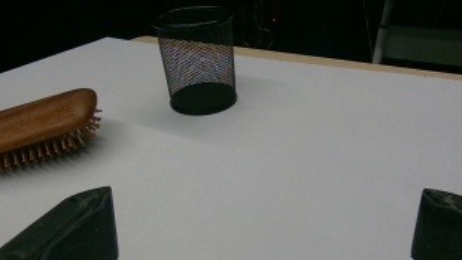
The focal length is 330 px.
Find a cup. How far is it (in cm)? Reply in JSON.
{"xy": [198, 63], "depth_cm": 33.5}
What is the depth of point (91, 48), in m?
0.610
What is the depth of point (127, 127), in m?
0.360
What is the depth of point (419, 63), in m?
1.628
